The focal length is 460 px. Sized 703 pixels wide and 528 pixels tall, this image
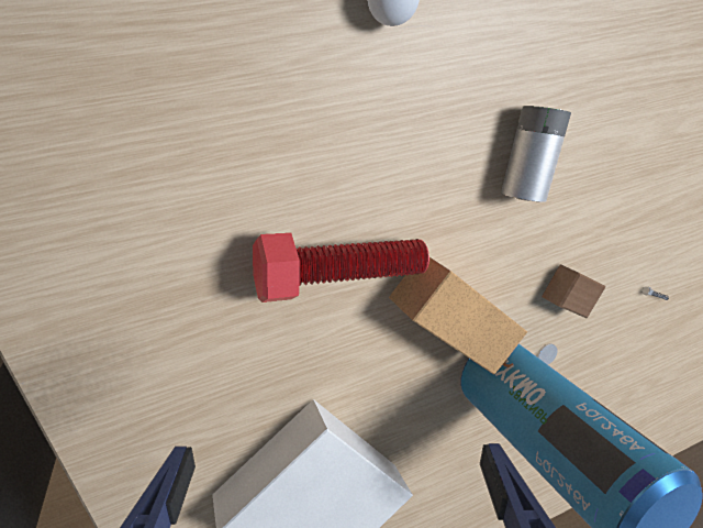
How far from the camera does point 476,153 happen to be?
0.266 m

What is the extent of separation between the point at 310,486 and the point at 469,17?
272 millimetres

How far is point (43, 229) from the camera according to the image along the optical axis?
0.201 m

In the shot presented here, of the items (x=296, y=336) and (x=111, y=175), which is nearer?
(x=111, y=175)

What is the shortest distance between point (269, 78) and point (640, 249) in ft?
0.972

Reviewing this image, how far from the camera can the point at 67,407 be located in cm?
23.2

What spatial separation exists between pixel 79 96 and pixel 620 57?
0.294 meters

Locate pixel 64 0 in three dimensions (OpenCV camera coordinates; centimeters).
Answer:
(-11.0, -10.1, 17.7)

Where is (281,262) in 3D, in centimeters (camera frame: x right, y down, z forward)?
(-3.2, -0.1, 21.2)

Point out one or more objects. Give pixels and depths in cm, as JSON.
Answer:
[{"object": "can", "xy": [583, 447], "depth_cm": 23.2}, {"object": "bolt", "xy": [328, 263], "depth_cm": 23.2}, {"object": "coin", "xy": [547, 353], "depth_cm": 34.5}, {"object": "box", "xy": [458, 316], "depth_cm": 26.0}, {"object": "block", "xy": [573, 292], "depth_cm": 30.8}, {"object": "battery", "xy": [535, 153], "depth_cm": 25.3}]

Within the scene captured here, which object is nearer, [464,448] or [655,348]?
[464,448]

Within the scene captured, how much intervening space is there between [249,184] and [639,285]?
0.310 meters

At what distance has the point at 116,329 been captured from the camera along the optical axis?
0.227 metres

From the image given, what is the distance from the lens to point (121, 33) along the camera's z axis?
7.37 inches

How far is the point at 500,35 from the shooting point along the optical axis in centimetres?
24.6

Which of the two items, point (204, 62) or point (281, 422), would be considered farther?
point (281, 422)

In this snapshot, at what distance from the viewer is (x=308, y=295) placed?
0.259m

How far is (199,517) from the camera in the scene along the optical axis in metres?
0.284
